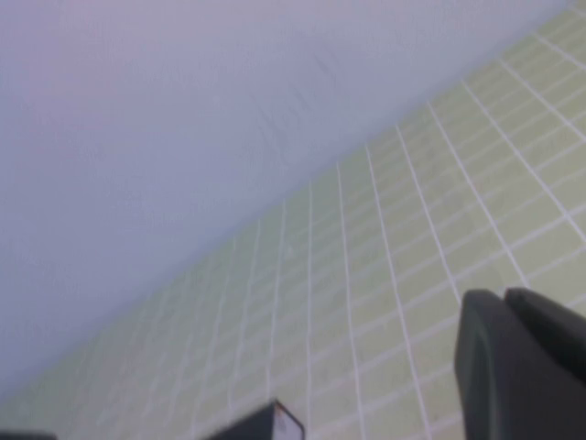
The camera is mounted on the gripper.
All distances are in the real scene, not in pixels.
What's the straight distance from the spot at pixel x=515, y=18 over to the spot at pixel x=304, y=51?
0.247 m
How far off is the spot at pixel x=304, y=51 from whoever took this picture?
0.681 m
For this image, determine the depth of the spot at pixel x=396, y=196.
0.590 m
